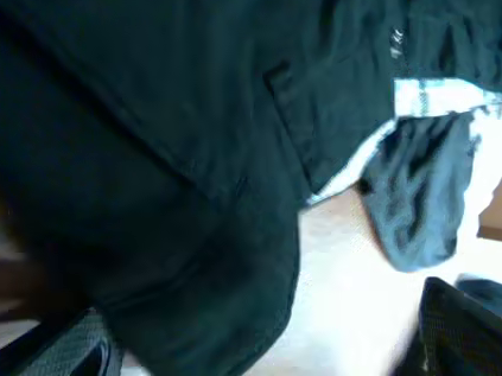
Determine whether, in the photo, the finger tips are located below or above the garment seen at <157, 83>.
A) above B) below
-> B
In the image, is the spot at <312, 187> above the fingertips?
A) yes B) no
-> A
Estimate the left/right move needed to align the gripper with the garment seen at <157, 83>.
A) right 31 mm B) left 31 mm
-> B
